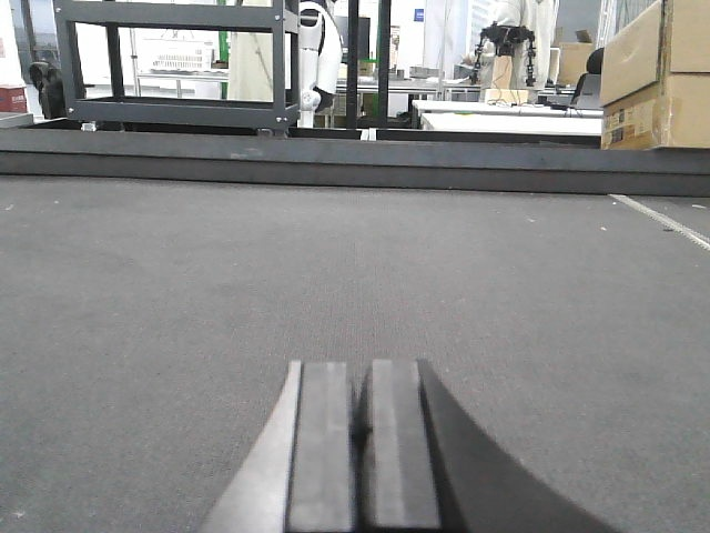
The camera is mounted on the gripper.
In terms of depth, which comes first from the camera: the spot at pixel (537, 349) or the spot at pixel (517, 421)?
The spot at pixel (517, 421)
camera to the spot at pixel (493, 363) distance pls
About 43.3 cm
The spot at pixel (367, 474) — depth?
About 8.3 cm
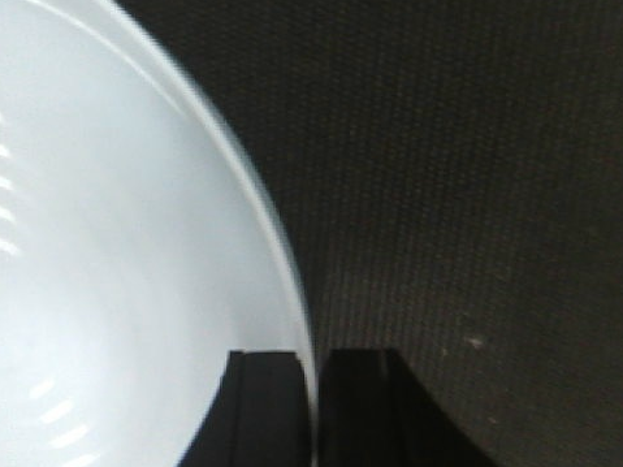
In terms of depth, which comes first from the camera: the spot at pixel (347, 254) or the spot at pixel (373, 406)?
The spot at pixel (373, 406)
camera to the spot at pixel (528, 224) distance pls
About 14.3 cm
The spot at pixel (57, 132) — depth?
About 13.5 cm
